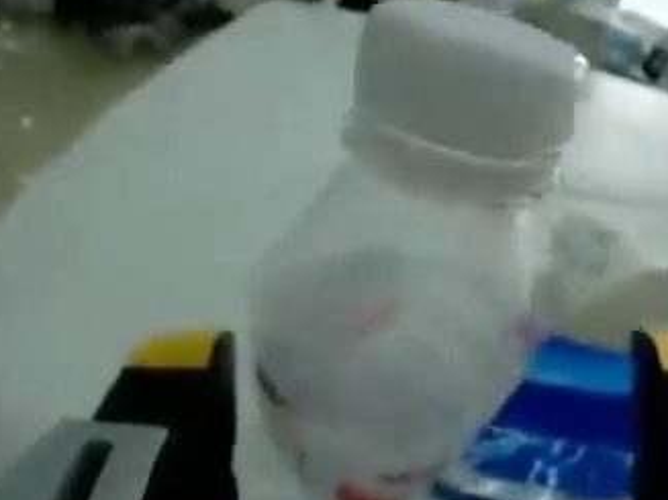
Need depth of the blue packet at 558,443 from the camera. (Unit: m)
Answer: I'd say 0.151 meters.
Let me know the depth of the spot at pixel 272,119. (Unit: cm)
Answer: The depth is 38.8 centimeters.
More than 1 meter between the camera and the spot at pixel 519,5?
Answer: yes
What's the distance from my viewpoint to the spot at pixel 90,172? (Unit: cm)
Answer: 28.6 centimeters.
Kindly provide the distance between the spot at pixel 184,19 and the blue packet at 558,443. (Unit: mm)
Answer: Just about 3263 millimeters.
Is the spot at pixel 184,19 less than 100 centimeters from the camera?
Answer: no
